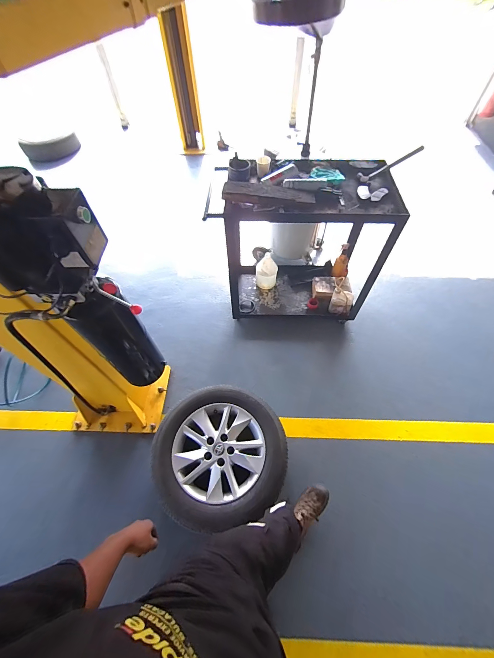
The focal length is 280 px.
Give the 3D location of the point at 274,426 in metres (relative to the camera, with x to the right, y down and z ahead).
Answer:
(0.130, 0.463, 1.323)

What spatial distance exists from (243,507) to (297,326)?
1081mm

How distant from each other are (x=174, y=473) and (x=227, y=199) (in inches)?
49.52

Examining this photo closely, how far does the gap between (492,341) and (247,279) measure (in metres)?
1.655

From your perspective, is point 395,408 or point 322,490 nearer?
point 322,490

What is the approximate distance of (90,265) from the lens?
2.118 feet

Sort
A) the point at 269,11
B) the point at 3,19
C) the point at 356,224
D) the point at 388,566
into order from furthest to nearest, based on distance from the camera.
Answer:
1. the point at 356,224
2. the point at 388,566
3. the point at 269,11
4. the point at 3,19

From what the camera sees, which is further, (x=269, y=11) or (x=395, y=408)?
(x=395, y=408)

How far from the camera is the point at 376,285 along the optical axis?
2034 millimetres

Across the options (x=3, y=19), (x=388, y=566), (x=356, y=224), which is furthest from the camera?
(x=356, y=224)

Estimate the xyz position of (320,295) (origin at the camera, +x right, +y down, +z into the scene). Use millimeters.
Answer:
(497, -226, 1887)

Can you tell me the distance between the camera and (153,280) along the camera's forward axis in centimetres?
212.9

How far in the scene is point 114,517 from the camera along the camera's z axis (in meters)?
1.333

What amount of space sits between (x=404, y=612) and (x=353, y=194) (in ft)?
6.376

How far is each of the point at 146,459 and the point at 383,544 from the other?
124.9cm

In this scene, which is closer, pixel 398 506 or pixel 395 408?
pixel 398 506

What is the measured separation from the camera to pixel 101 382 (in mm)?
1516

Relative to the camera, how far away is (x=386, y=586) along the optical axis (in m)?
1.303

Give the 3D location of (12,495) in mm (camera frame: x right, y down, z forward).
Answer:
(-1199, 853, 1422)

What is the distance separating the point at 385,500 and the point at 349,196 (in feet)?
5.014

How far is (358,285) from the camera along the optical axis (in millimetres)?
1889

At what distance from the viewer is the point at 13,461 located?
1470 mm

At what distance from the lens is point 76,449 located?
151.8 centimetres
